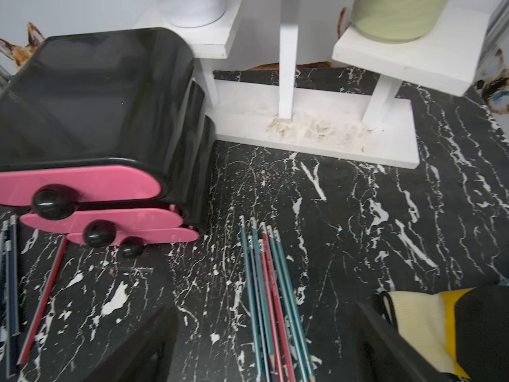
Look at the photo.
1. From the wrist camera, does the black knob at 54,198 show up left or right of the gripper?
Left
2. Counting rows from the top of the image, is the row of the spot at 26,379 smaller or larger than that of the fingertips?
Larger
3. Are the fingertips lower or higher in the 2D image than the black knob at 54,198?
Lower
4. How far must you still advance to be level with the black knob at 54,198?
10.0 centimetres
